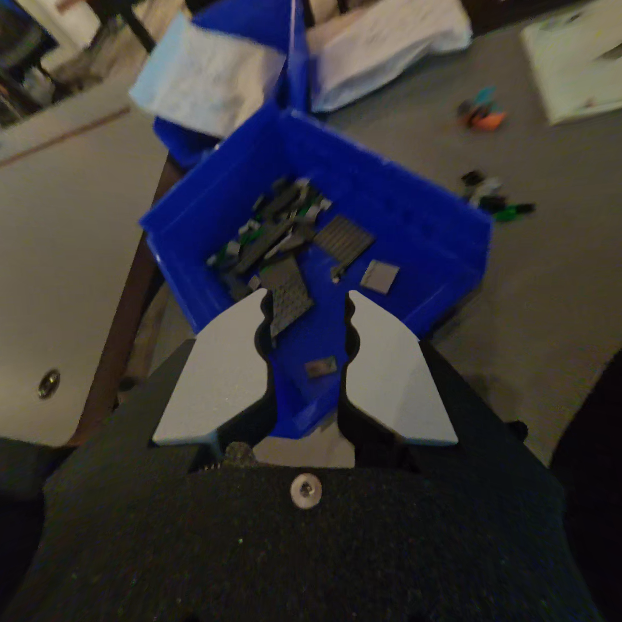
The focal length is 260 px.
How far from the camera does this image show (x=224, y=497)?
0.048m

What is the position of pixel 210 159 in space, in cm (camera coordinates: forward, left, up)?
(30.3, 11.6, 17.6)

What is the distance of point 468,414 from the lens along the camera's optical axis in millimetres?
68

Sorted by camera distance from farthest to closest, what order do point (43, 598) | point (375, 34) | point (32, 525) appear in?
point (32, 525)
point (375, 34)
point (43, 598)

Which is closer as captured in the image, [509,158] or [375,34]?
[509,158]

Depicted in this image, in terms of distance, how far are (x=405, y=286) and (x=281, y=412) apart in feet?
0.583

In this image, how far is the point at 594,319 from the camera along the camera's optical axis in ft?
0.711

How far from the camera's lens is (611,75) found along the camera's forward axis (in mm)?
280

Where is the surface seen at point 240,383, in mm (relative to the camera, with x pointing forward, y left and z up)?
(75, 20, -21)

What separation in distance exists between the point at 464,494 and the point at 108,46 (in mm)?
5267

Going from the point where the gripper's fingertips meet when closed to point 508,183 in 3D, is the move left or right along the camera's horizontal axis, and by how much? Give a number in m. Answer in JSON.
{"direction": "right", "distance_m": 0.214}

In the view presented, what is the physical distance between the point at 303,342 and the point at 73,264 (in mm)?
379

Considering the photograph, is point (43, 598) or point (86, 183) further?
point (86, 183)

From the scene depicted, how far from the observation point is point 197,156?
405 millimetres

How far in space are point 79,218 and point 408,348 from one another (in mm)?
574

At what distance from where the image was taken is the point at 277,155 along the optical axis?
343 mm

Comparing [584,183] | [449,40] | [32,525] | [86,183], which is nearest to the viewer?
[584,183]

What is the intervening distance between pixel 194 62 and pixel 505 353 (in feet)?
2.010

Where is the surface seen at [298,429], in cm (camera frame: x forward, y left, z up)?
(21.7, 1.1, -9.8)

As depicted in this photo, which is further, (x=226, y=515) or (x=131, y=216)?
(x=131, y=216)

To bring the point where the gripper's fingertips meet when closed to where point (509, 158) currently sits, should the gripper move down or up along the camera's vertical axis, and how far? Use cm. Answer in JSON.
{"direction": "up", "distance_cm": 16.0}

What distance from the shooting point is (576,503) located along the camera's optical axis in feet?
0.591

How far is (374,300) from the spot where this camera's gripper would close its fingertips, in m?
0.158

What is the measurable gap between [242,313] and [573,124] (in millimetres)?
406

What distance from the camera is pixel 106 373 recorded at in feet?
1.009

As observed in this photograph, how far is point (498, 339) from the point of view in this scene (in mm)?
235

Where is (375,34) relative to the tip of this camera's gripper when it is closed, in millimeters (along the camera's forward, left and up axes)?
(262, -101, 421)
